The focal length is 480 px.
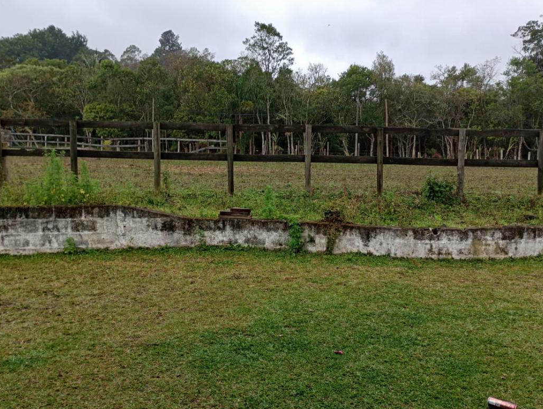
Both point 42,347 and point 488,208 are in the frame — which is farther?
point 488,208

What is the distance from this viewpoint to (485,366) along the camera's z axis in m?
3.46

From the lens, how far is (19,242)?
20.9 feet

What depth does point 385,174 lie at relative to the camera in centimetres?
1558

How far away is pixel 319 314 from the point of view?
441cm

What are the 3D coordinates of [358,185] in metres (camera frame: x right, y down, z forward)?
(2.20, -0.48, 12.20)

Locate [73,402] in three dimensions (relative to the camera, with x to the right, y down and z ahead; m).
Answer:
(-1.23, 1.23, 3.02)

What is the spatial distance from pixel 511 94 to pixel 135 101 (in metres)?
31.0

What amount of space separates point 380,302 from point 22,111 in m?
49.9

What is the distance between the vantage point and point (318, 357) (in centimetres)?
358

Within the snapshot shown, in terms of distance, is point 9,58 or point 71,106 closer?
point 71,106

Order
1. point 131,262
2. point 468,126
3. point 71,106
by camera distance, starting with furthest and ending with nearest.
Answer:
point 71,106 → point 468,126 → point 131,262

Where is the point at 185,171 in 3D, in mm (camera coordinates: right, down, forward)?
(-2644, -1009, 14969)

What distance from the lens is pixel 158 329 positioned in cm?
409

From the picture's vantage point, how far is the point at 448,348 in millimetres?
3743

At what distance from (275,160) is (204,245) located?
286 centimetres

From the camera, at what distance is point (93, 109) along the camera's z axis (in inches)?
1527

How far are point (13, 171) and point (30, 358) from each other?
9.79m

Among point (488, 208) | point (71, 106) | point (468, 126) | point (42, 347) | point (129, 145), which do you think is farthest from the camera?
point (71, 106)

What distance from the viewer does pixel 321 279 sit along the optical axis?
542 cm

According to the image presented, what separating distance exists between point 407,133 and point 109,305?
6.30m

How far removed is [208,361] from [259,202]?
488 centimetres

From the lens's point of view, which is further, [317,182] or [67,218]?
[317,182]
